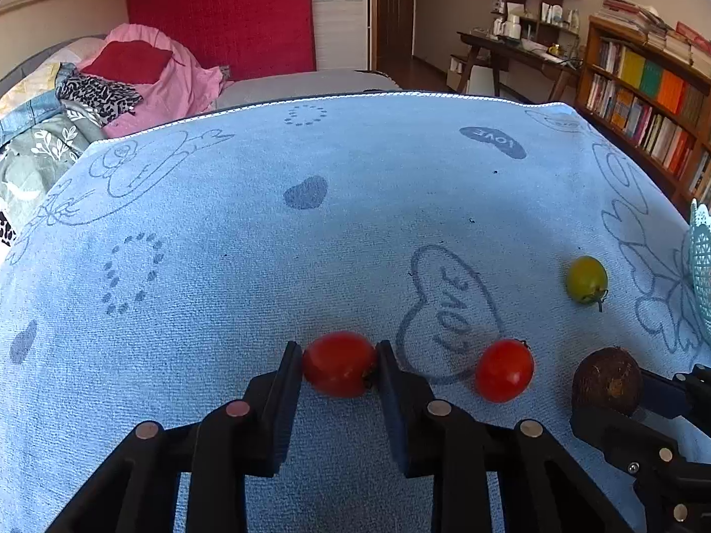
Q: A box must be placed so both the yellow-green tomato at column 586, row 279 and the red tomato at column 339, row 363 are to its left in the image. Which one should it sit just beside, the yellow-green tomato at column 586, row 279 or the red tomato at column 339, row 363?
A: The yellow-green tomato
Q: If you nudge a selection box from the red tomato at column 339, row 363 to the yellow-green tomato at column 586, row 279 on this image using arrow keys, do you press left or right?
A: Right
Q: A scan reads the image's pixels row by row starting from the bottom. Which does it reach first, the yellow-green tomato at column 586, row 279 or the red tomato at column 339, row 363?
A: The red tomato
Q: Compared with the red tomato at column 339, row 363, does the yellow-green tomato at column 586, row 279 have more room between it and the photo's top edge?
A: No
